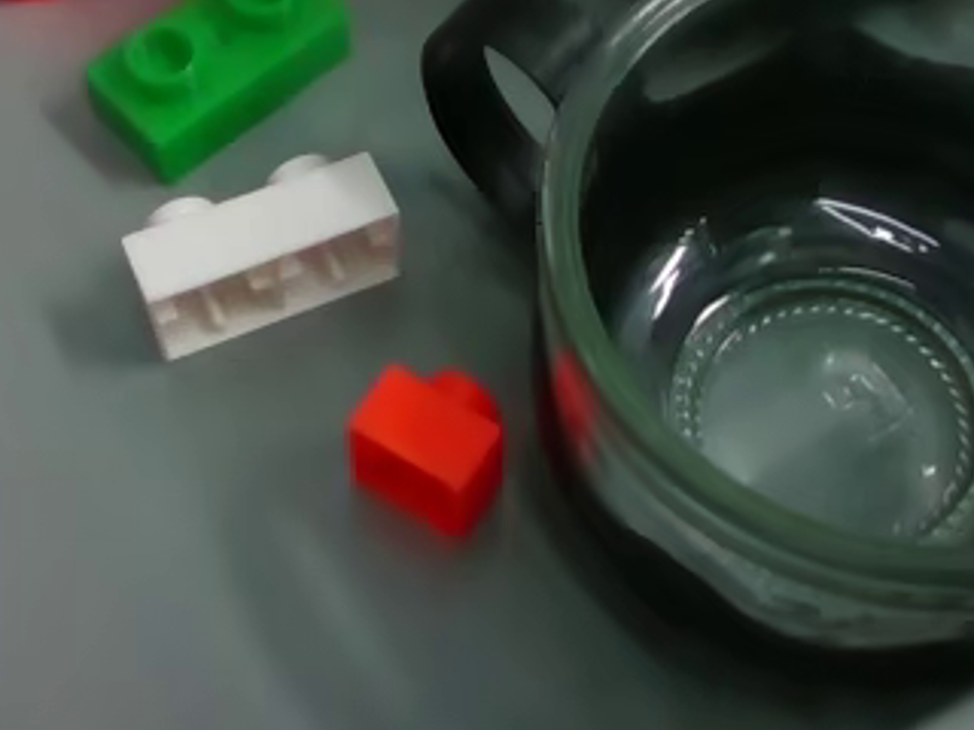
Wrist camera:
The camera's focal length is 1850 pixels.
Left or right: which way does the small red stud brick at (427,442) travel to reach the green block at (245,44) in this shot?
Answer: left
Estimate the width of the white block at (305,241): is it below 3 cm? (Y/N)
Answer: Y
Hey, can you tell me if the small red stud brick at (427,442) is narrower than 0.8 cm? (Y/N)
Answer: N
